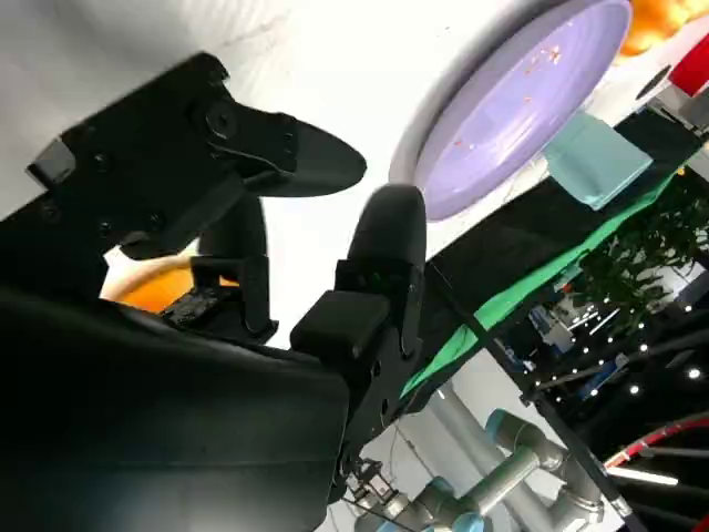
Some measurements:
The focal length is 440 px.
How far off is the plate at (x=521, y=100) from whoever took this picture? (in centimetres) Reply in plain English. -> Estimated at 34.6 cm.
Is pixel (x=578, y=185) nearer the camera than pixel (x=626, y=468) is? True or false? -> True.
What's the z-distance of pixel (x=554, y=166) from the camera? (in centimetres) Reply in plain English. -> It's roughly 49.1 cm from the lens.
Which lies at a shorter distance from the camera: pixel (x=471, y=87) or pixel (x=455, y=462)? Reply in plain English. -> Should be pixel (x=471, y=87).
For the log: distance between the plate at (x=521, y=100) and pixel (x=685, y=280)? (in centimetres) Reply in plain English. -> Straight line: 449.6 cm.
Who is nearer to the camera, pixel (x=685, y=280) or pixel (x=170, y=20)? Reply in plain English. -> pixel (x=170, y=20)
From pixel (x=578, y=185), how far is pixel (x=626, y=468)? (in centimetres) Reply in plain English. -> That's roughly 591.5 cm.
